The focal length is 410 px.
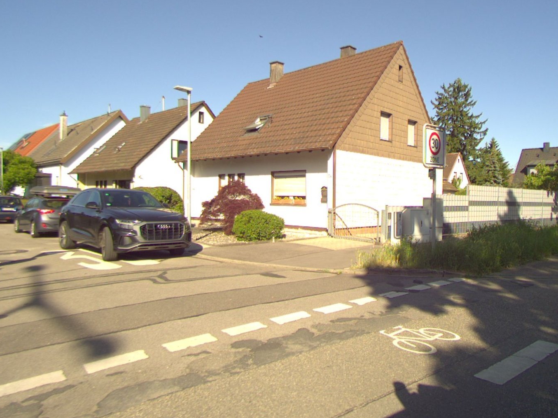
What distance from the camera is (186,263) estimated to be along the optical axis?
936 cm

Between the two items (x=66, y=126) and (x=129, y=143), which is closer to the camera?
(x=129, y=143)

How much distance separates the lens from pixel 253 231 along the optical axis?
43.2 feet

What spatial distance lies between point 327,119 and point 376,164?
2.67 metres

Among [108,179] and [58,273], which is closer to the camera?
[58,273]

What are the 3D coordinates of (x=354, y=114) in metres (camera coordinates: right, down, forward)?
(2.81, -3.38, 14.90)

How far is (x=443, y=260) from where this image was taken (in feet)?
28.7

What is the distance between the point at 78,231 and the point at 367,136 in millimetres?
10259

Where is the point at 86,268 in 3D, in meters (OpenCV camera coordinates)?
(-3.91, 1.17, 8.67)

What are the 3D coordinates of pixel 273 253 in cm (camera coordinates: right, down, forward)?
(-12, 111, 1064)

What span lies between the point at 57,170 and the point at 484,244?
38058mm

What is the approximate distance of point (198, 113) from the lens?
28.2m

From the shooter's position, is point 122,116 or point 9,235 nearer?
point 9,235

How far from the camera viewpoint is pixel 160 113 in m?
31.4

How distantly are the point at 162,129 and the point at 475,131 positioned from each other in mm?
58228

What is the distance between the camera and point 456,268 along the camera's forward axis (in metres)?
8.48

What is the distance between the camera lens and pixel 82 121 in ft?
151

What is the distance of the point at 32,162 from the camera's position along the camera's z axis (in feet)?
131

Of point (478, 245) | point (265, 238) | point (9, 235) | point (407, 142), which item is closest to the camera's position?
point (478, 245)

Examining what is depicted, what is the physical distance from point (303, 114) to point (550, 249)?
1012cm

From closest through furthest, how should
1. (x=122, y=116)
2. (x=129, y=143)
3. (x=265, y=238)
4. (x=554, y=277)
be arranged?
1. (x=554, y=277)
2. (x=265, y=238)
3. (x=129, y=143)
4. (x=122, y=116)

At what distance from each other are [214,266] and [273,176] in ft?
29.1

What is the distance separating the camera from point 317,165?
15595 millimetres
